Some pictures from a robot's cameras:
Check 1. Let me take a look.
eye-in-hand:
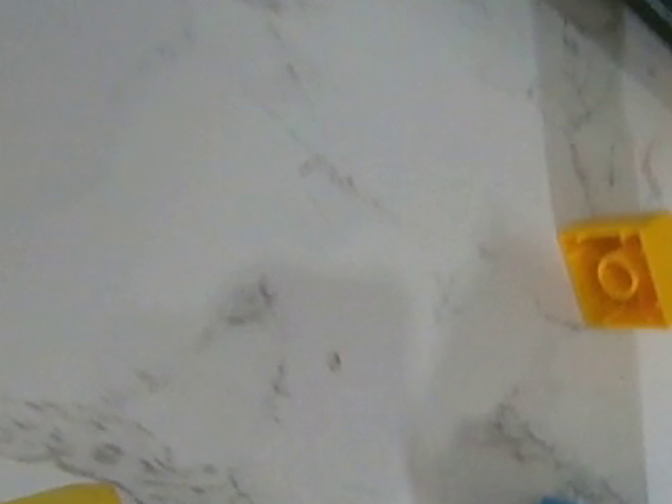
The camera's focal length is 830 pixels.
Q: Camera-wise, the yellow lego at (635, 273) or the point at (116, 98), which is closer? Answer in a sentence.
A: Of the two, the yellow lego at (635, 273) and the point at (116, 98), the one nearest the camera is the point at (116, 98).
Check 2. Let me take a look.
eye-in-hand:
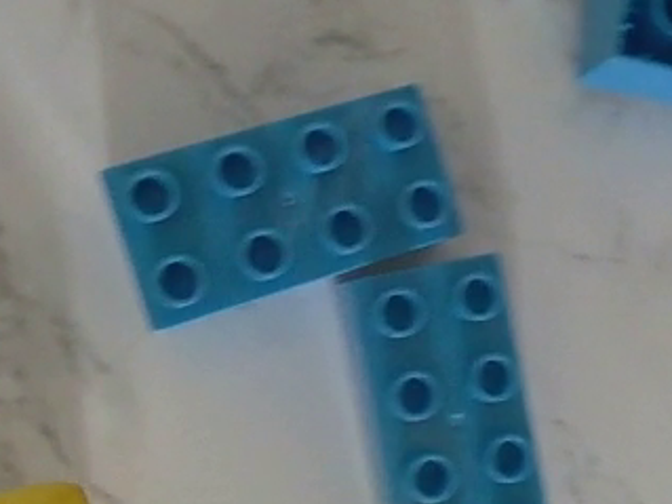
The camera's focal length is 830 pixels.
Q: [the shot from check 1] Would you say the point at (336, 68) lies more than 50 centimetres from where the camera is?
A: No.
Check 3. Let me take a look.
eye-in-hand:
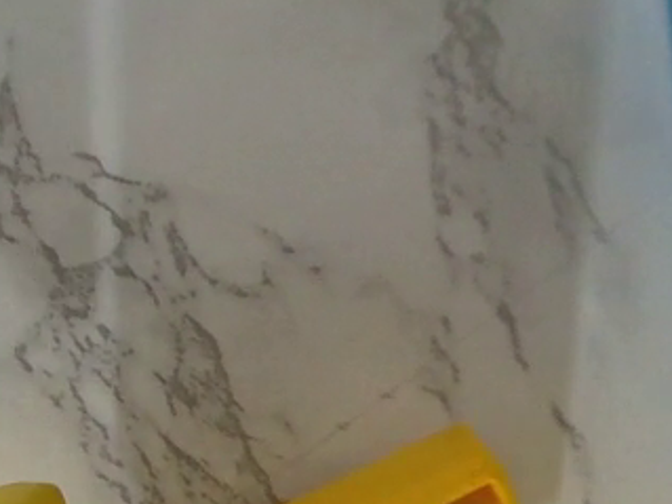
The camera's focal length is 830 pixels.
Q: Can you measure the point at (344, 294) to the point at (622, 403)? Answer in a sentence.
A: The actual distance between the point at (344, 294) and the point at (622, 403) is close to 4.0 centimetres.
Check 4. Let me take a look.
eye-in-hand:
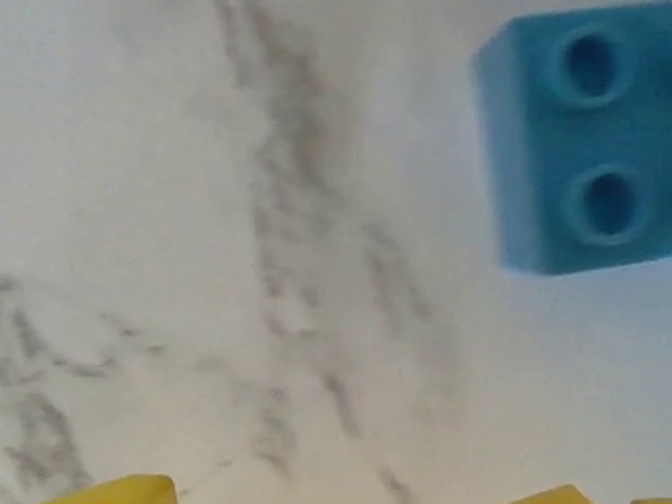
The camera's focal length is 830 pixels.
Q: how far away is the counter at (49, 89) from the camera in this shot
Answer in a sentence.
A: Measured from the camera, the counter at (49, 89) is 11.3 centimetres away.
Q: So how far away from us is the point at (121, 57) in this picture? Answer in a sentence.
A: The distance between the lens and the point at (121, 57) is 11.4 centimetres.
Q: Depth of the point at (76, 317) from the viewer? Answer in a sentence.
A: The point at (76, 317) sits 11.4 centimetres from the camera.
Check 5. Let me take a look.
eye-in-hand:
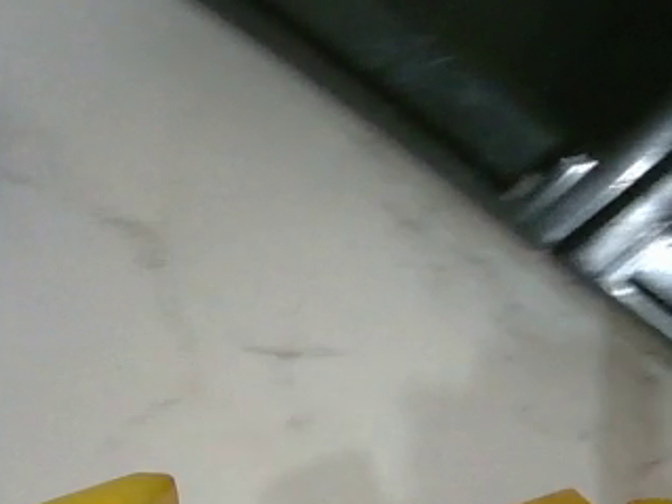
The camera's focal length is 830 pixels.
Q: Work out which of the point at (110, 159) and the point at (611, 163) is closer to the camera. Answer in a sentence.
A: In the depth comparison of the point at (110, 159) and the point at (611, 163), the closer one is the point at (611, 163).
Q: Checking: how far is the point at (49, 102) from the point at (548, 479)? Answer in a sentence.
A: The real-world distance between the point at (49, 102) and the point at (548, 479) is approximately 15.3 centimetres.
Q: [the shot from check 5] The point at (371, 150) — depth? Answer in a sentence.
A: The range from the camera to the point at (371, 150) is 20.6 centimetres.
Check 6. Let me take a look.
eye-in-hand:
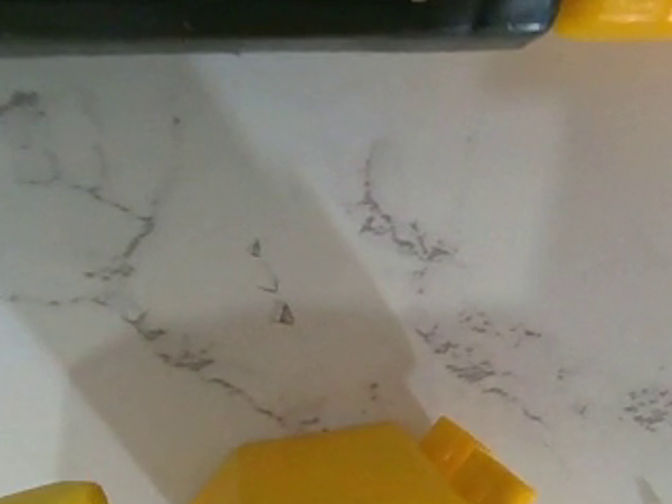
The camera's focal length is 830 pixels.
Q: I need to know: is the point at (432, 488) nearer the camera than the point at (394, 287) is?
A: Yes.
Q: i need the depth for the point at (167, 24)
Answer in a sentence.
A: The z-distance from the camera to the point at (167, 24) is 8.4 centimetres.
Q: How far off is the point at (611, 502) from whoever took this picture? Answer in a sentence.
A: In this image, the depth of the point at (611, 502) is roughly 12.5 centimetres.
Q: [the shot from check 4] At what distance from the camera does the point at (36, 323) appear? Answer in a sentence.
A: The estimated depth of the point at (36, 323) from the camera is 11.4 centimetres.
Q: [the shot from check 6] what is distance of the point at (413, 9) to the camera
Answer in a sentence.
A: Seen from the camera, the point at (413, 9) lies at a depth of 8.4 centimetres.
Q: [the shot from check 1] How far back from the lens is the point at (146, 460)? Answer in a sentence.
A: The estimated depth of the point at (146, 460) from the camera is 17.9 centimetres.
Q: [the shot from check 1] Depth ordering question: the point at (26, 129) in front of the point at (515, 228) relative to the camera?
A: Yes.
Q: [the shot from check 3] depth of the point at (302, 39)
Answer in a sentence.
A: The distance from the camera to the point at (302, 39) is 10.3 centimetres.
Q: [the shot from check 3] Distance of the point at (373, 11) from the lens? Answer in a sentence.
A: The z-distance from the camera to the point at (373, 11) is 10.3 centimetres.
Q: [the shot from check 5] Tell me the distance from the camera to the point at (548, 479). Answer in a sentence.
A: Seen from the camera, the point at (548, 479) lies at a depth of 21.3 centimetres.
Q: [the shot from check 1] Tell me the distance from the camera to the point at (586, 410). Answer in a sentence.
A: The camera is separated from the point at (586, 410) by 25.0 centimetres.
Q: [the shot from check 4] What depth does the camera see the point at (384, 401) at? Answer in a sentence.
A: The estimated depth of the point at (384, 401) from the camera is 11.6 centimetres.
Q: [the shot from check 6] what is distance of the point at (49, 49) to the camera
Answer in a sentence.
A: The image puts the point at (49, 49) at a depth of 8.6 centimetres.
